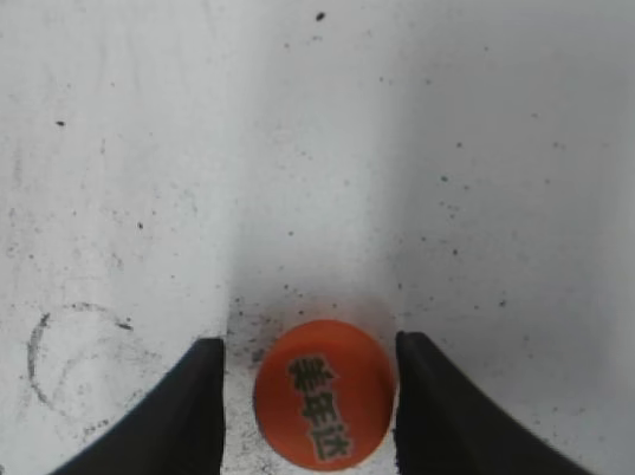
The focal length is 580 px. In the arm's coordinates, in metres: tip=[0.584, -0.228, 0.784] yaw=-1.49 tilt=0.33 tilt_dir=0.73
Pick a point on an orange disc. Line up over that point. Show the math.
Orange disc: at (325, 383)
Spot straight below the gripper: (310, 384)
Error right in the image ≈ 0.004 m
Error up in the image ≈ 0.002 m
Image right, in the arm's axes = (cos(yaw), sin(yaw)) = (cos(-1.49), sin(-1.49)) = (0.081, -0.997)
Image up, in the arm's axes = (-sin(yaw), cos(yaw)) = (0.997, 0.081)
Move = error right × image right + error up × image up = 0.004 × (0.081, -0.997) + 0.002 × (0.997, 0.081) = (0.002, -0.004) m
Target = tip + move = (0.584, -0.228) + (0.002, -0.004) = (0.586, -0.232) m
Distance to move = √(0.002² + (-0.004)²) = 0.004 m
Lined up already (within 0.02 m)? 0.004 < 0.02, so yes
